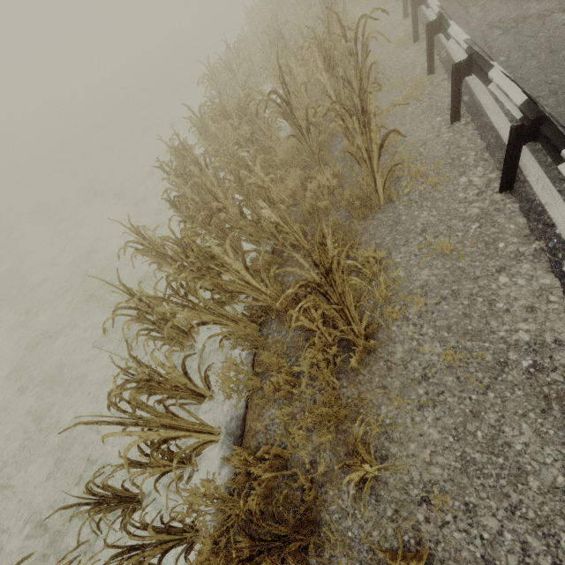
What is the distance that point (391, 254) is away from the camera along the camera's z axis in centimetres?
385

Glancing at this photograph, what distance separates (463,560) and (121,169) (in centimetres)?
1703

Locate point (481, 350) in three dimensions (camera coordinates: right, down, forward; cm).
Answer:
(196, 67, 278)

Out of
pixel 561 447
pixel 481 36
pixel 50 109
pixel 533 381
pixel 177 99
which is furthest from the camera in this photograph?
pixel 50 109

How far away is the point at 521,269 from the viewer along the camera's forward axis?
3.02 meters

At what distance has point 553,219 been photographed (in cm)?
306

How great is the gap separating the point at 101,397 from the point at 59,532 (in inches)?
77.2

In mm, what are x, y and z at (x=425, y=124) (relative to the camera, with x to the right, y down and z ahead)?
(2590, -2879, 5133)

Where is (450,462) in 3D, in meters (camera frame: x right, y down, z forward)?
(1.44, 1.54, 2.42)

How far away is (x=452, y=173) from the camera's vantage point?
4211 mm

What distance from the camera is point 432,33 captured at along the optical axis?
5.40 m

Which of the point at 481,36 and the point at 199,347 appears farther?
the point at 481,36

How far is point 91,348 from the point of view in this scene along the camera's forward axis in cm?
654

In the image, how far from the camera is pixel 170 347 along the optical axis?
3.48m

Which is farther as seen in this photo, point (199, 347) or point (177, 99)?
point (177, 99)

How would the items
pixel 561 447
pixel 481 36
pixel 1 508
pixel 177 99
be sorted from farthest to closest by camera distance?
pixel 177 99 → pixel 481 36 → pixel 1 508 → pixel 561 447

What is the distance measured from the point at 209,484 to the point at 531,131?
4.80 meters

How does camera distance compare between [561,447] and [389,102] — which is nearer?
[561,447]

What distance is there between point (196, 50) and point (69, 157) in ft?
47.0
